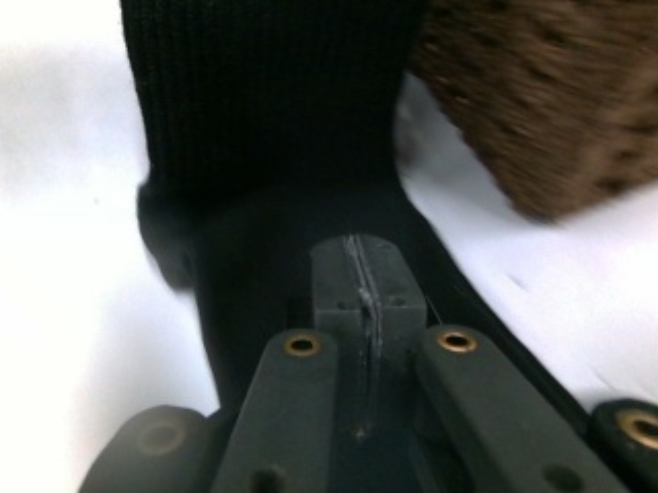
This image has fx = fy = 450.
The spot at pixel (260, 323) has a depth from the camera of 5 inches.
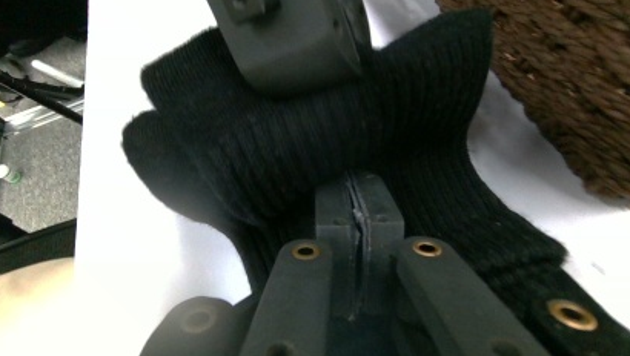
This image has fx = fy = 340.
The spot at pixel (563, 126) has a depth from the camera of 4 inches.
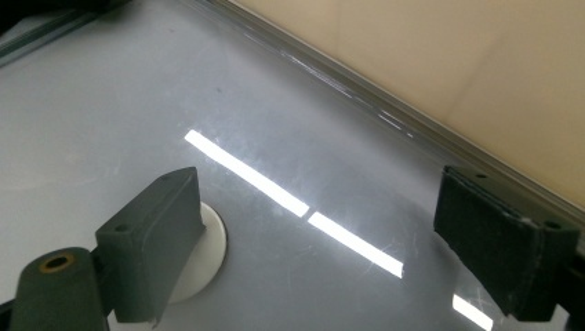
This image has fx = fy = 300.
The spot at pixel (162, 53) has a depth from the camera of 6 inches.
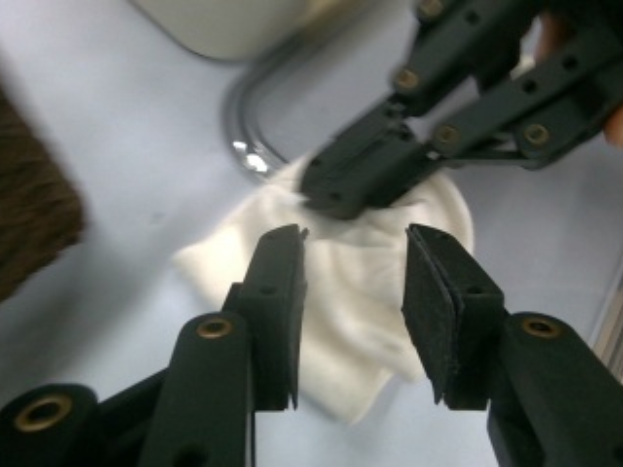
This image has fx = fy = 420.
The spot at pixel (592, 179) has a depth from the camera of 9 inches.
